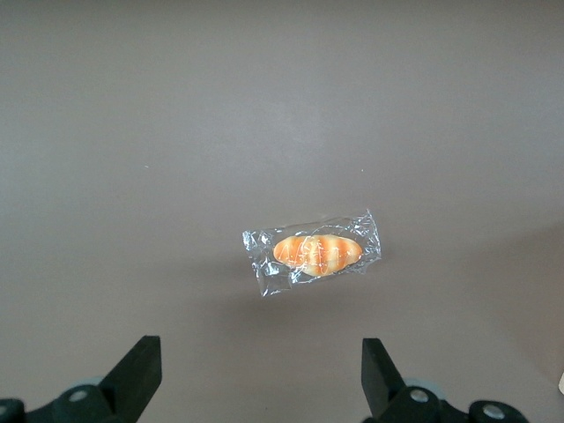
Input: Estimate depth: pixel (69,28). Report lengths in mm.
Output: 503 mm.
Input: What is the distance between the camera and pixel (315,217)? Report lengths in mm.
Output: 527 mm.
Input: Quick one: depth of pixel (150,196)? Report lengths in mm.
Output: 525 mm.
